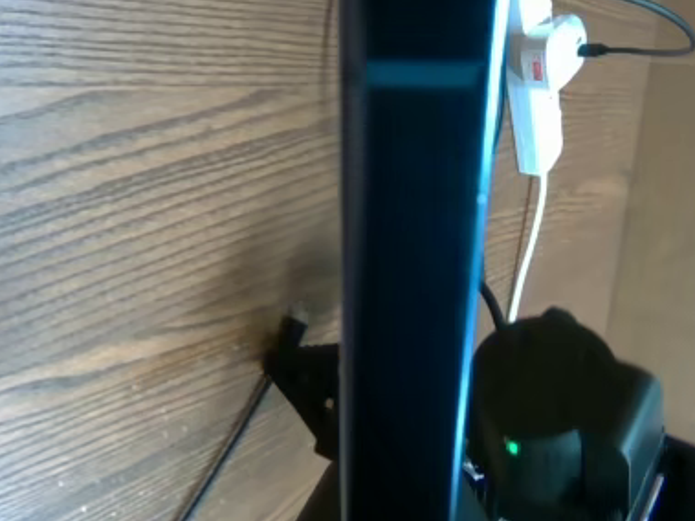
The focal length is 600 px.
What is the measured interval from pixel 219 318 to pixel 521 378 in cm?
18.3

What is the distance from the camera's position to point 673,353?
0.96 metres

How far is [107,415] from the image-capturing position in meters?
0.30

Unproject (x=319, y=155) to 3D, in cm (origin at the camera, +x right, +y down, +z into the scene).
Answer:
(-1.7, -6.7, 38.5)

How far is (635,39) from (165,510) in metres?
0.81

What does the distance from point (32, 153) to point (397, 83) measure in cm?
25.0

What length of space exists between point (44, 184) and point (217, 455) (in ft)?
0.64

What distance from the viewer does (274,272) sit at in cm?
37.5

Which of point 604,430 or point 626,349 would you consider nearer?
point 604,430

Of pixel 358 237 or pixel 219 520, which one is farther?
pixel 219 520

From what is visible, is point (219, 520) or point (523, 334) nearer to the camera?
point (523, 334)

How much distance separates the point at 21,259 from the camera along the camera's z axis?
25.9 cm

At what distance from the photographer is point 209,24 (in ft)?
1.00

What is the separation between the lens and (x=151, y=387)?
1.057ft

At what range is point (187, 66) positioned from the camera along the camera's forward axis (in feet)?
0.98

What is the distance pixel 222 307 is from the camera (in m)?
0.35

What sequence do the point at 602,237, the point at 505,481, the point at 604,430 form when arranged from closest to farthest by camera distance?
the point at 604,430
the point at 505,481
the point at 602,237

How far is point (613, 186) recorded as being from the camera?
0.87m

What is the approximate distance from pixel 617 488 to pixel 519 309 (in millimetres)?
481

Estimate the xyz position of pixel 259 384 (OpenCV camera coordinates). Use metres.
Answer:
(-0.056, 0.080, 0.385)

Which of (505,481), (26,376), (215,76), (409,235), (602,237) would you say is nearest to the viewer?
(409,235)

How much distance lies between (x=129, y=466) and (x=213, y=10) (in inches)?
9.57

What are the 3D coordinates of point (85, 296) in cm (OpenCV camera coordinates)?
(-12.3, 1.7, 28.4)
